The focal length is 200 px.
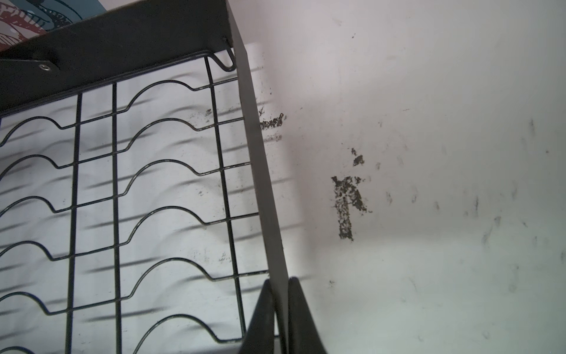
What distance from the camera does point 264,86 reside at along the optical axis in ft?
0.606

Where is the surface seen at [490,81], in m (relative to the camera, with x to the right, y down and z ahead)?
(0.170, -0.070, 0.161)

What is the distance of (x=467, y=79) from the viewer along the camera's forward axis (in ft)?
0.537

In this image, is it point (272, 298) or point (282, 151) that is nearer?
point (272, 298)

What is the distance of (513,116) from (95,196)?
34.0cm

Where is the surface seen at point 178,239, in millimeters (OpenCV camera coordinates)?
(-81, 48, 155)

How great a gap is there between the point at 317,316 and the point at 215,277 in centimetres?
8.0

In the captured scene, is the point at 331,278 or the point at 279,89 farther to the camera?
the point at 279,89

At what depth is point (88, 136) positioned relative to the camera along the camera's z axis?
17.6 cm

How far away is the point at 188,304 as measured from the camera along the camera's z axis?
14.6 centimetres

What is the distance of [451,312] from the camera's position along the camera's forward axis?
13.3cm

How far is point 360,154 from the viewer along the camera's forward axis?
16.2cm

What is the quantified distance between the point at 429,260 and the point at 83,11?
43.0cm

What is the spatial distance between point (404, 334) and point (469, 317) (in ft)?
0.143

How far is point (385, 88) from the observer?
0.171 meters

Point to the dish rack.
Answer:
[260,171]

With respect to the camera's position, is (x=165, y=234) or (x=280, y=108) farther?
(x=280, y=108)

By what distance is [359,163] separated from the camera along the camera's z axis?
0.161 m
